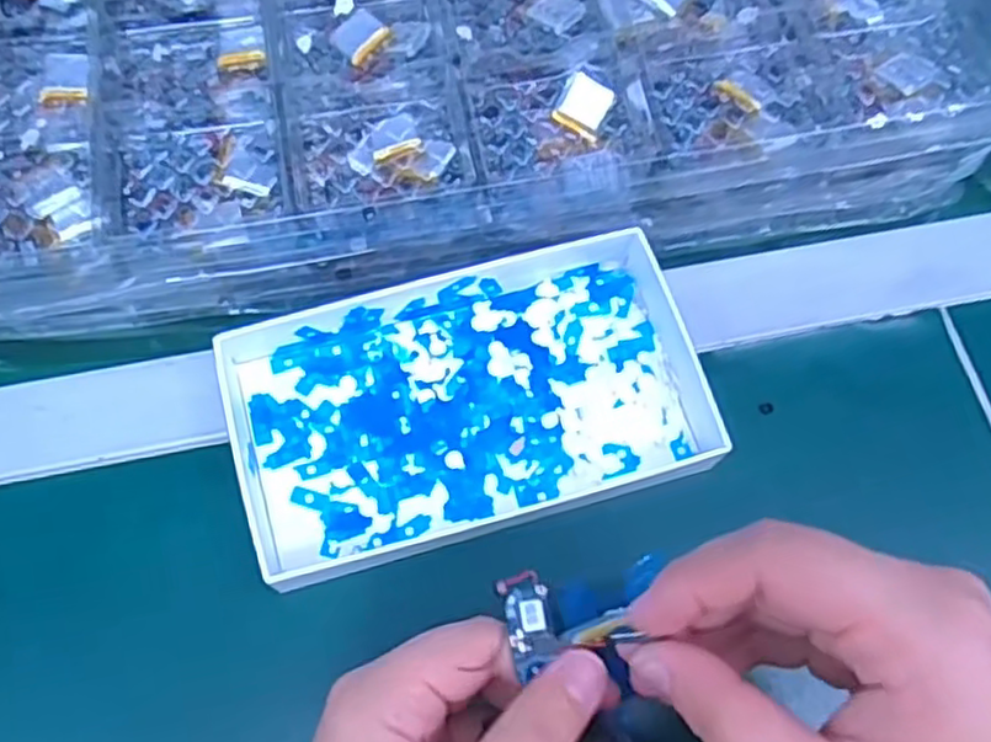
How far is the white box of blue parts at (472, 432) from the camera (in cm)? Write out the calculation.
Edges: (236, 472), (692, 339)
Actual size ≈ 18.4 cm
Apparent size = √((692 − 236)² + (472 − 339)²) = 475 px
Focal length ≈ 850 px
Depth = focal length × actual size ÷ apparent size = 850 × 18.4 ÷ 475 = 32.9 cm
